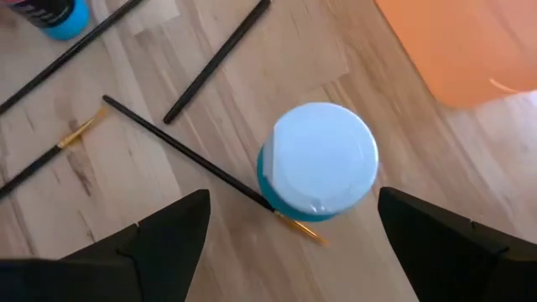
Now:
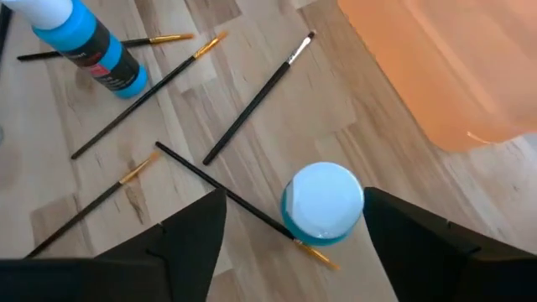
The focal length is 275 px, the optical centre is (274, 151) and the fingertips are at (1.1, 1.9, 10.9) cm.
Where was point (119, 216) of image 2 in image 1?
[60, 188]
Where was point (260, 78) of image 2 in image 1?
[234, 17]
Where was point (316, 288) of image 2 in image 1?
[301, 266]
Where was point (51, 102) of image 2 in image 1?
out of view
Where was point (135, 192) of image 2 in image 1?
[79, 158]
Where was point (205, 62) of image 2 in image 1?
out of view
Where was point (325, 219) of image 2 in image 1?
[321, 189]
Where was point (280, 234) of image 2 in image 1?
[257, 204]
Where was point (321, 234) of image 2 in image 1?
[316, 209]
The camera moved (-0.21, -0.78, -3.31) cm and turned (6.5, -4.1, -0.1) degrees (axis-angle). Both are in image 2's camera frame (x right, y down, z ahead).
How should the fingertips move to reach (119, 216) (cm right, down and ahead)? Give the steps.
Match in image 1: (60, 188)
Lens distortion: small
With the camera's turn undone = (60, 188) rotated by (-6.5, 4.1, 0.1) degrees = (86, 217)
Disparity in x = 86 − 119 = -33 px
Pixels from centre = 86 − 274 = -188 px
Depth = (focal length × move right − pixels from centre × move ahead) / disparity = (275 × (-0.21) − (-188) × (-3.31)) / (-33) = (-57.75 − 622.28) / (-33) = -680.03 / (-33) = 20.6 cm
Right of the camera ≈ -11.7 cm
Down from the camera ≈ 5.0 cm
Offset = (right, down, depth) − fingertips = (-11.7, 5.0, 20.6) − (1.1, 1.9, 10.9) = (-12.8, 3.1, 9.7) cm
Is that point where the fingertips would close? no
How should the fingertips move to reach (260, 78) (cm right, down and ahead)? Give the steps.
Match in image 1: (234, 17)
Lens distortion: small
With the camera's turn undone = (234, 17) rotated by (-6.5, 4.1, 0.1) degrees = (256, 55)
Disparity in y = 55 − 78 = -23 px
Pixels from centre = 55 − 151 = -96 px
Depth = (focal length × move down − pixels from centre × move ahead) / disparity = (275 × (-0.78) − (-96) × (-3.31)) / (-23) = (-214.5 − 317.76) / (-23) = -532.26 / (-23) = 23.1 cm
Right of the camera = (x − centre x) × depth / focal length = (260 − 274) × 23.1 / 275 = -1.2 cm
Down from the camera = (y − centre y) × depth / focal length = (78 − 151) × 23.1 / 275 = -6.1 cm
Offset = (right, down, depth) − fingertips = (-1.2, -6.1, 23.1) − (1.1, 1.9, 10.9) = (-2.3, -8.0, 12.2) cm
Is that point where the fingertips would close? no
